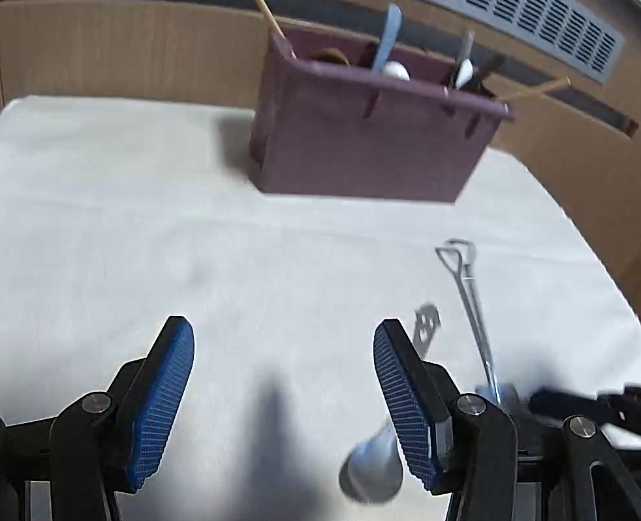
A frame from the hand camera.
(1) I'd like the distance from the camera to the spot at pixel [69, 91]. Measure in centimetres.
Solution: Its depth is about 31.5 cm.
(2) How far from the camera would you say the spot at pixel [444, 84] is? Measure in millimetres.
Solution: 326 mm, roughly.
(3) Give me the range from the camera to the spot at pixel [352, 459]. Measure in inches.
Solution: Close to 6.7 in.
